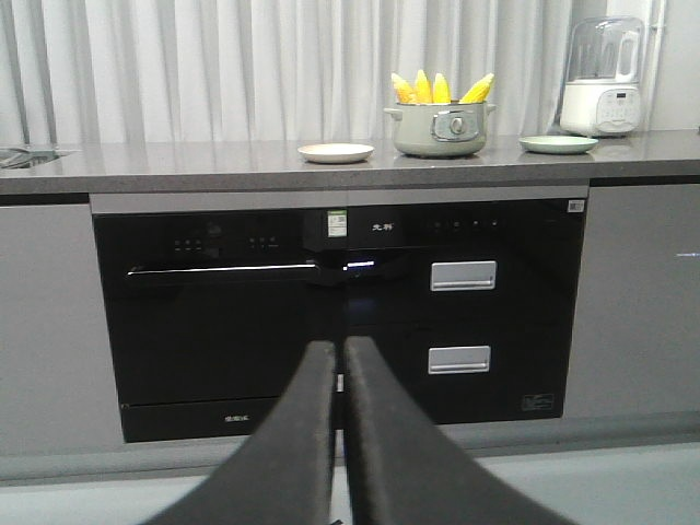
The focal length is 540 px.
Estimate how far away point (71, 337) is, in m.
1.291
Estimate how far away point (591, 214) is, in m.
1.315
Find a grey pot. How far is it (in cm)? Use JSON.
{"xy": [438, 133], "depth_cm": 131.6}
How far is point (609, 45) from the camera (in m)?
1.679
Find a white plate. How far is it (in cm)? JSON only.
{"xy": [336, 153], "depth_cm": 136.3}
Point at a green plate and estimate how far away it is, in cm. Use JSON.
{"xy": [558, 143], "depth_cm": 138.4}
